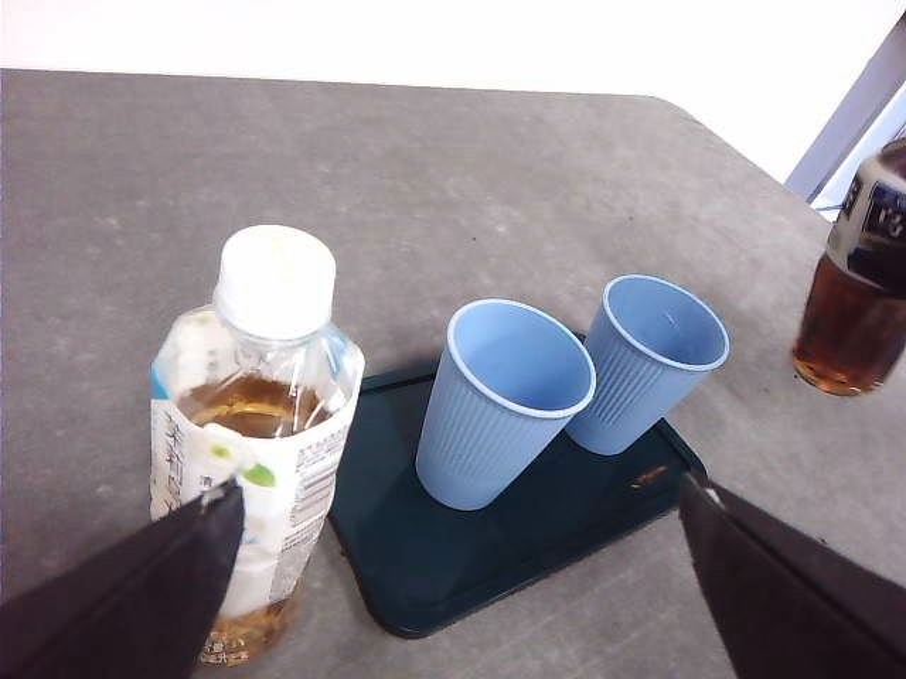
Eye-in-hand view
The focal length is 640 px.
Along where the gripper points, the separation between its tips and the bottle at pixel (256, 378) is seven centimetres.
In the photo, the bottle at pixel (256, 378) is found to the left of the gripper.
